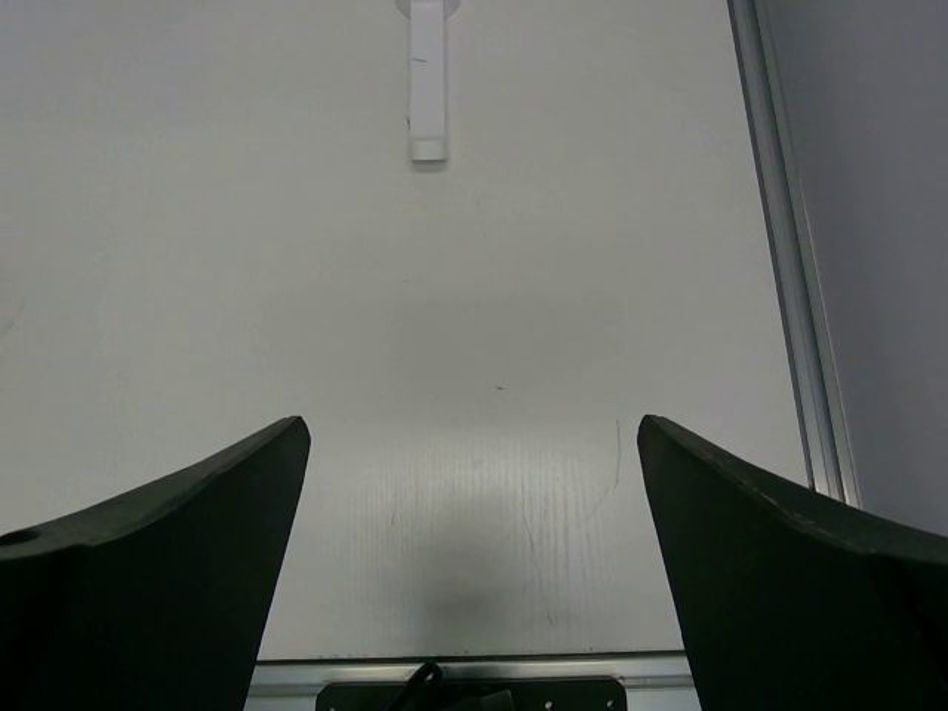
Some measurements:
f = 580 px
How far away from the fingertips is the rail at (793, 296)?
Something like 16.1 inches.
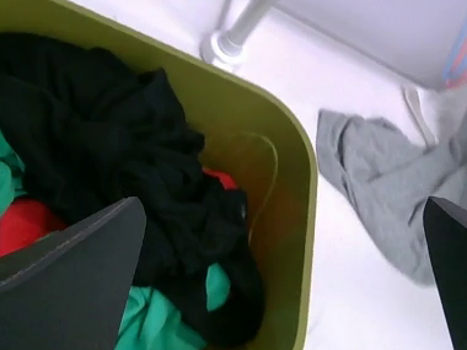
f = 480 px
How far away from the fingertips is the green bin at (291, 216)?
Something like 11.3 inches.
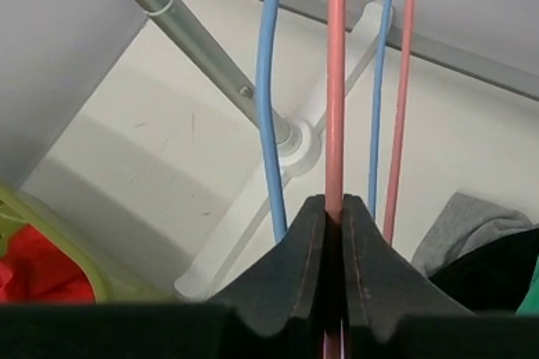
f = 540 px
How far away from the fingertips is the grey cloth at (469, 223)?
Something like 14.1 inches.
